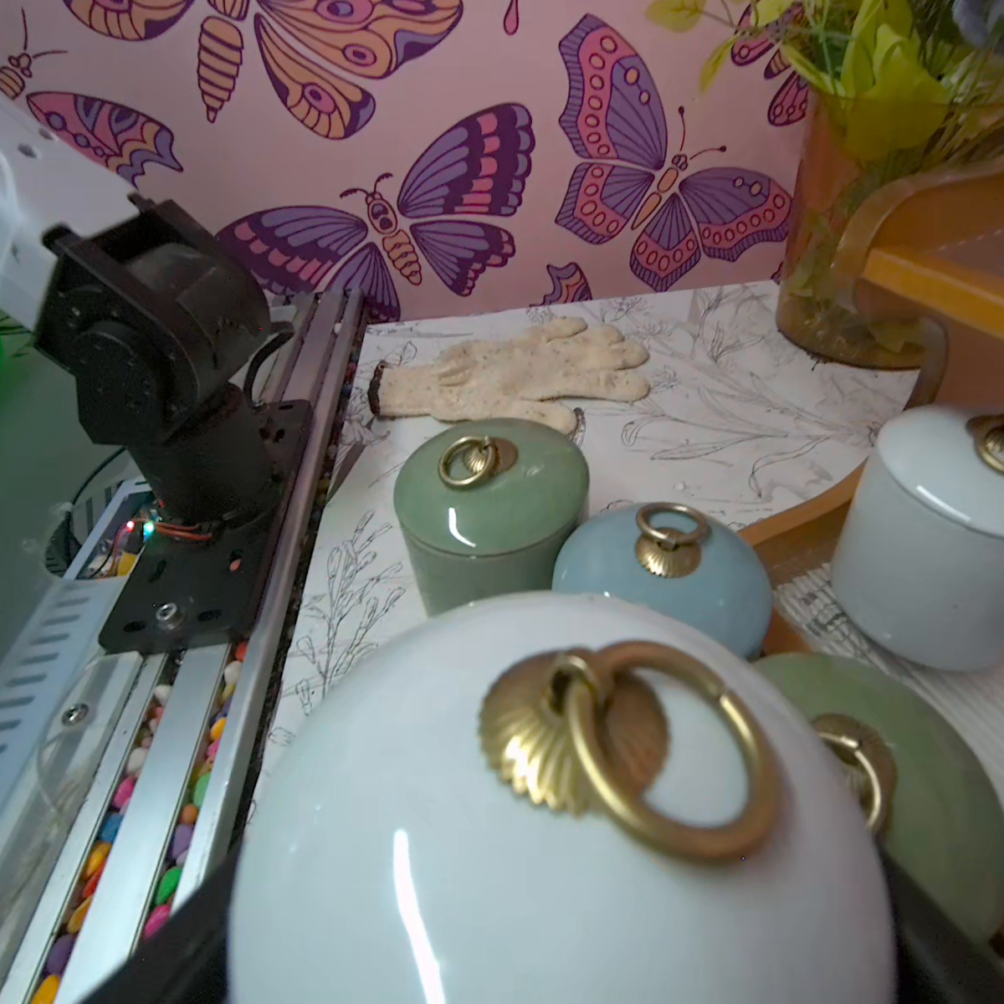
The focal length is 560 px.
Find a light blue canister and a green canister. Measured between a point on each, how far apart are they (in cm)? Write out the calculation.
Light blue canister: pixel (653, 555), depth ≈ 19.0 cm
Green canister: pixel (491, 489), depth ≈ 21.4 cm
Difference across the image ≈ 6.1 cm
Depth difference = 21.4 − 19.0 = 2.4 cm
Distance = √(difference across the image² + depth difference²) = √(6.1² + 2.4²) = 6.6 cm
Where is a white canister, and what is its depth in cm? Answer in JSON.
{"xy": [987, 507], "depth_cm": 18.8}
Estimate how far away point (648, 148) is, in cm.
55.5
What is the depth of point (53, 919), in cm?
20.0
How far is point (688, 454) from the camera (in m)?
0.375
